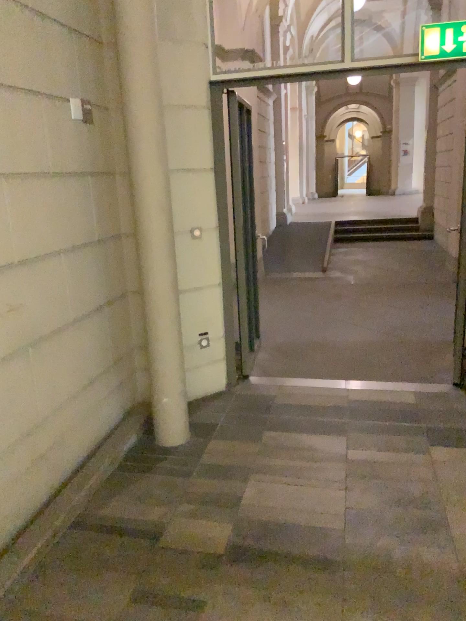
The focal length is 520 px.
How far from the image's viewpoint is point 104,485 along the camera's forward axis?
8.91 ft

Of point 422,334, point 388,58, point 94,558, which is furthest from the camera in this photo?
point 422,334

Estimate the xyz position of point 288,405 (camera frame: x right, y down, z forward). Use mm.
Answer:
(393, 701, 3584)

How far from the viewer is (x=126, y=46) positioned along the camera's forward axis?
2.62m

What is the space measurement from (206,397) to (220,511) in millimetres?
1338

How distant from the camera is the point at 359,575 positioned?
2062 mm

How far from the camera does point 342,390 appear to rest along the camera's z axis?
3746mm

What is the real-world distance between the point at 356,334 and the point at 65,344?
2943 millimetres

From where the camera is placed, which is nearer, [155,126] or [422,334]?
[155,126]

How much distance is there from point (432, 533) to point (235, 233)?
7.74ft

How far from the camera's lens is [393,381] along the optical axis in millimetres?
3879

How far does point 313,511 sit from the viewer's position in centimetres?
245

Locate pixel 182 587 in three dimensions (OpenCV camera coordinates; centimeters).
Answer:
(-20, 111, 204)

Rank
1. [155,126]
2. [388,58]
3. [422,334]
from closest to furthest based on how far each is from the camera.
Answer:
[155,126] < [388,58] < [422,334]

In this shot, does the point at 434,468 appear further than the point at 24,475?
Yes

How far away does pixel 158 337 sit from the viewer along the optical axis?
9.84 feet

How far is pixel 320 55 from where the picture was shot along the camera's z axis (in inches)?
131

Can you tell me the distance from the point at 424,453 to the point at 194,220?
2013 millimetres

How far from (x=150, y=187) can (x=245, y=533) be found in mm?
1792

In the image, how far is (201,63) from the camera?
338 cm

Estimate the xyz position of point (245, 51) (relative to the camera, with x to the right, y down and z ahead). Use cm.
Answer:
(9, -167, 343)

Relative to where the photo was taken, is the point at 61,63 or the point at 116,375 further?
the point at 116,375

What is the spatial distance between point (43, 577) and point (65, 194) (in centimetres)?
183
